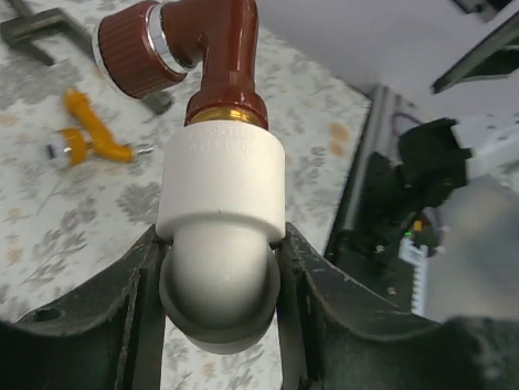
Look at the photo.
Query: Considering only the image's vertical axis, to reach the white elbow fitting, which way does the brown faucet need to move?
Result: down
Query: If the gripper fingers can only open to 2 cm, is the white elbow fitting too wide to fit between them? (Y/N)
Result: Y
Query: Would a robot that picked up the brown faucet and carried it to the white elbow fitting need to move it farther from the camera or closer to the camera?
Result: closer
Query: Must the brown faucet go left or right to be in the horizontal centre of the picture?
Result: right
